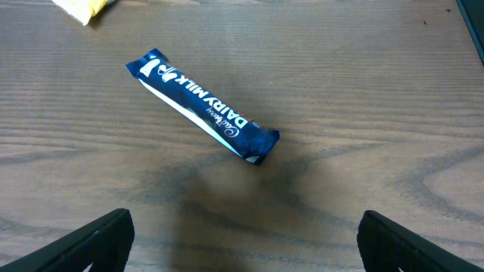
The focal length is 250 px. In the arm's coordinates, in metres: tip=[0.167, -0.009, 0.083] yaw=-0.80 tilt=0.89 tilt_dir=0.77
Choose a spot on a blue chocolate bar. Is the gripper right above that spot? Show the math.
Blue chocolate bar: at (249, 140)
Where the gripper would land: (241, 236)
Gap right in the picture ~ 0.005 m
Gap up in the picture ~ 0.069 m
Picture right, in the arm's axes = (cos(yaw), sin(yaw)) = (cos(-0.80), sin(-0.80)) = (0.697, -0.717)
Picture up, in the arm's axes = (-sin(yaw), cos(yaw)) = (0.717, 0.697)
Move = gap right * picture right + gap up * picture up = 0.005 * (0.697, -0.717) + 0.069 * (0.717, 0.697) = (0.053, 0.045) m
New position = tip + move = (0.167, -0.009) + (0.053, 0.045) = (0.220, 0.036) m
Distance to move = sqrt(0.053**2 + 0.045**2) = 0.070 m
Lined up (within 0.02 m)? 0.070 >= 0.02, so no
